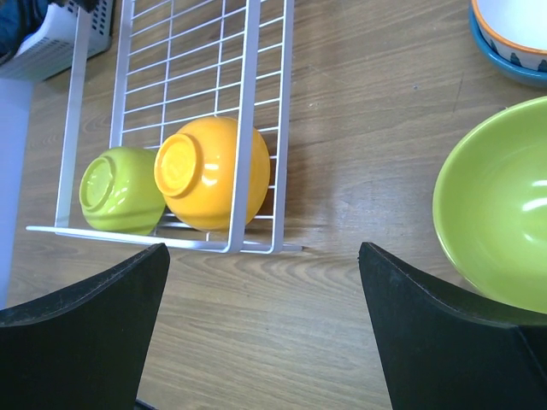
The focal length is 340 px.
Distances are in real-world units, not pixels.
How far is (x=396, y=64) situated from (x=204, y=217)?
21.0cm

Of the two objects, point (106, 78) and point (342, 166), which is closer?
point (342, 166)

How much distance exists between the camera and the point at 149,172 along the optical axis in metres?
0.349

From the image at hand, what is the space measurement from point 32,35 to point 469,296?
0.665 m

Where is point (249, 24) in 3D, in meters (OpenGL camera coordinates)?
(-0.020, 0.135, -0.245)

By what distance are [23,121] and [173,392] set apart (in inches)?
27.84

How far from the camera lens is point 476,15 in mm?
198

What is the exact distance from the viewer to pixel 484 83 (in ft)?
0.819

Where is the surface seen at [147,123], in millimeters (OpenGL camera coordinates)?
(-184, 120, -479)

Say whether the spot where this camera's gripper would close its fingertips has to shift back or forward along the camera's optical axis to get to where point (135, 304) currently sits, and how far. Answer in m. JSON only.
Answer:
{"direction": "back", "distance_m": 0.035}

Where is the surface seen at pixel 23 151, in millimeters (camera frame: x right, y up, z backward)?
(-574, 126, -754)

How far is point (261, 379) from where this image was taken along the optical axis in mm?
330

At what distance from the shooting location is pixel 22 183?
71.1cm

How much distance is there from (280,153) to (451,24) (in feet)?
0.564

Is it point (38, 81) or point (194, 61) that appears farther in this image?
point (38, 81)

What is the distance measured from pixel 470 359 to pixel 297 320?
0.264m

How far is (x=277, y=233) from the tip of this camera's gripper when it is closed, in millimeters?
126

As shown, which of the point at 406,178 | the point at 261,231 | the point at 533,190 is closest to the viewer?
the point at 533,190

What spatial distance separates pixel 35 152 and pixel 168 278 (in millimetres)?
498

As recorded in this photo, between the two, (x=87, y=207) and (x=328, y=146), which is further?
(x=87, y=207)

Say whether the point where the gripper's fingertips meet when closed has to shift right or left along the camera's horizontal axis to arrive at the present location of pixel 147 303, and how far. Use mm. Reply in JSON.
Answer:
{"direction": "left", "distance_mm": 42}

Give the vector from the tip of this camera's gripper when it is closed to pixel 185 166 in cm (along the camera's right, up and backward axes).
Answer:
(-6.6, 5.2, -12.0)

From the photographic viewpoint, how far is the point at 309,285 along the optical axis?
31.1 cm

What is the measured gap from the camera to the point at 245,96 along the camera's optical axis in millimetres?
242

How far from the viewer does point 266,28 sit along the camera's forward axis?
37.5cm

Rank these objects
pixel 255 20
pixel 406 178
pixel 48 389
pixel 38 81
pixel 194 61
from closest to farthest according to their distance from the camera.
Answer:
pixel 48 389
pixel 255 20
pixel 406 178
pixel 194 61
pixel 38 81

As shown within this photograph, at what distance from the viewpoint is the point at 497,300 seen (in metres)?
0.167
